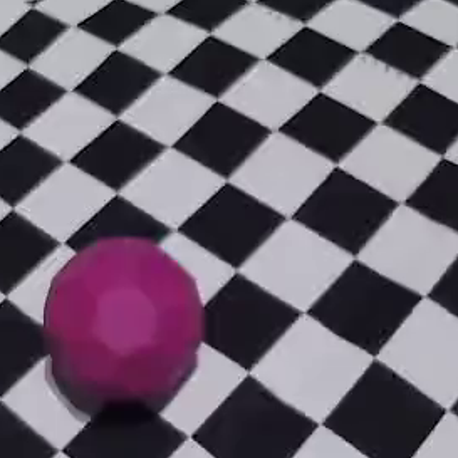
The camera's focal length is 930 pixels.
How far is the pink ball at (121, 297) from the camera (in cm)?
19.4
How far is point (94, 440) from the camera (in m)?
0.198
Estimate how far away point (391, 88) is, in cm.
24.9
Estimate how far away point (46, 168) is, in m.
0.240
